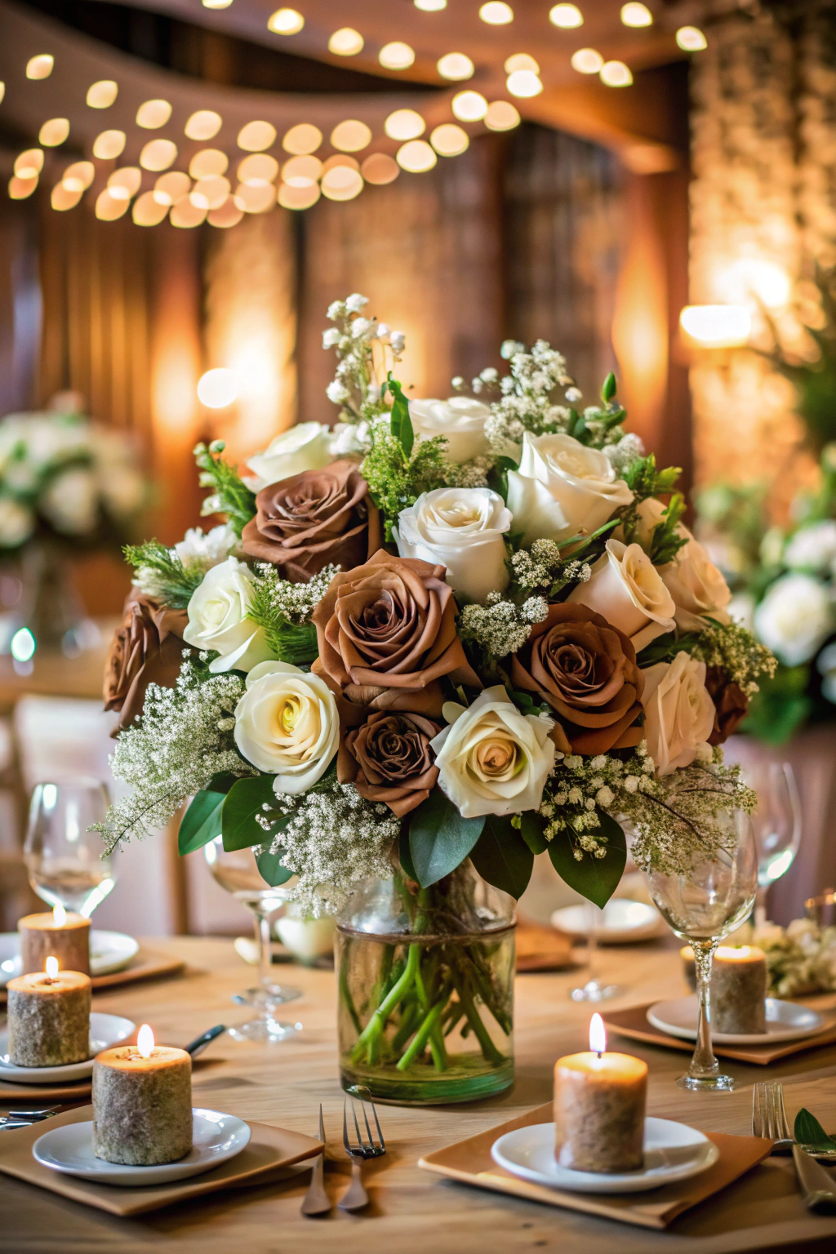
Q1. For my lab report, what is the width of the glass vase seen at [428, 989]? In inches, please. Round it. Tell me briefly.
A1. The glass vase seen at [428, 989] measures 5 inches across.

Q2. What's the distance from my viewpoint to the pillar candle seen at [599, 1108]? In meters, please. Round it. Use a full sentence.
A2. Relative to the camera, the pillar candle seen at [599, 1108] sits at a depth of 1.13 meters.

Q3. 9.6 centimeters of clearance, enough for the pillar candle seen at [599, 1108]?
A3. yes

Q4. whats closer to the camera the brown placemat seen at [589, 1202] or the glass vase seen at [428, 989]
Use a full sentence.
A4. Of the brown placemat seen at [589, 1202] and the glass vase seen at [428, 989], the lower depth value goes to the brown placemat.

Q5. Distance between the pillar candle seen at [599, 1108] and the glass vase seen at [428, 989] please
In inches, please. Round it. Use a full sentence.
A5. The actual distance between the pillar candle seen at [599, 1108] and the glass vase seen at [428, 989] is close to 9 inches.

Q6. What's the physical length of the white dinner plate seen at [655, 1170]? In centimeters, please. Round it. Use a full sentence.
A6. Based on the photo, the length of the white dinner plate seen at [655, 1170] is estimated at 13 centimeters.

